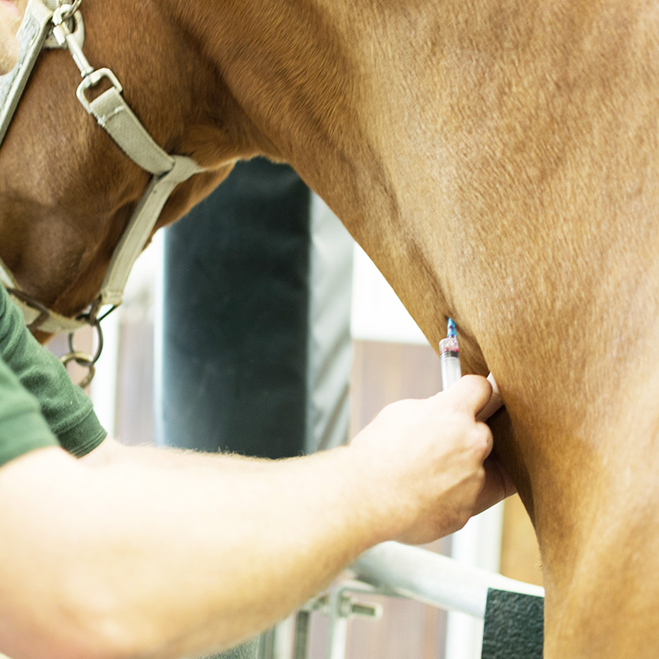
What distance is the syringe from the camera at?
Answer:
92.7 centimetres.
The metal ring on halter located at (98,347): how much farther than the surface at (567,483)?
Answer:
40.4 centimetres.
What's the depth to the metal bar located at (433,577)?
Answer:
117.8 centimetres.
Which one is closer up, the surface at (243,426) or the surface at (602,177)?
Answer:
The surface at (602,177).
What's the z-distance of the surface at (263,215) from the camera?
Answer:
167.2 centimetres.
